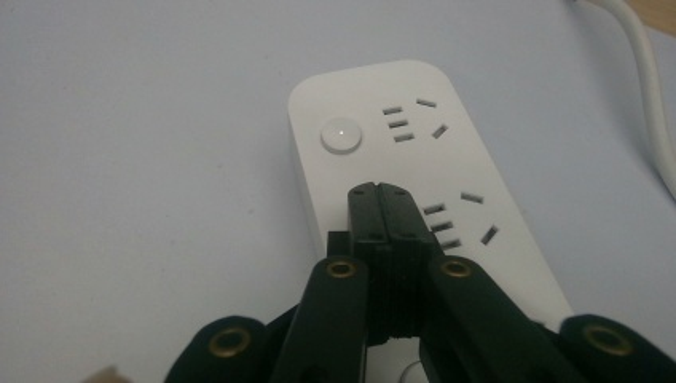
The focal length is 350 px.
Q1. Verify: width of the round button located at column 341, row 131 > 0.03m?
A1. nope

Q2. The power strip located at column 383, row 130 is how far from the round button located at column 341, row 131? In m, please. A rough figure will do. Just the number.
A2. 0.02

